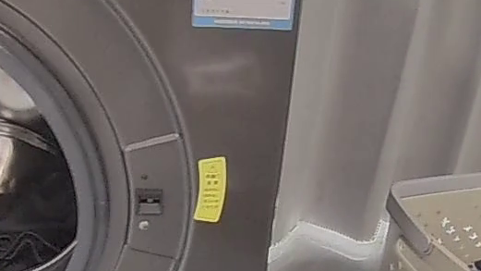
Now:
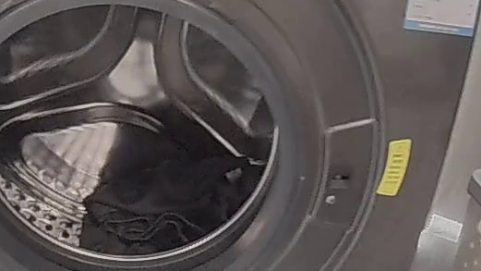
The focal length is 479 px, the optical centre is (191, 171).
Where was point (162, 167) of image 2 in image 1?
[44, 183]
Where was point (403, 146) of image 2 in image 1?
[217, 165]
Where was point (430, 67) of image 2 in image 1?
[241, 70]
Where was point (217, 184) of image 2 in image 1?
hidden
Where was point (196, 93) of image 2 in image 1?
hidden
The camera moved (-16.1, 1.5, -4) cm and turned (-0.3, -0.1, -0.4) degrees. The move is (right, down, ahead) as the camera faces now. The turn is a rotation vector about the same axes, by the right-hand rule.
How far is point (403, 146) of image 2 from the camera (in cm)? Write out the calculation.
Same point in image 1: (217, 165)
Lens distortion: too large to triangulate
Depth ≈ 39.2 cm
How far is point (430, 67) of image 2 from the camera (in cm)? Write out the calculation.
Same point in image 1: (241, 70)
Lens distortion: too large to triangulate
Depth ≈ 36.1 cm
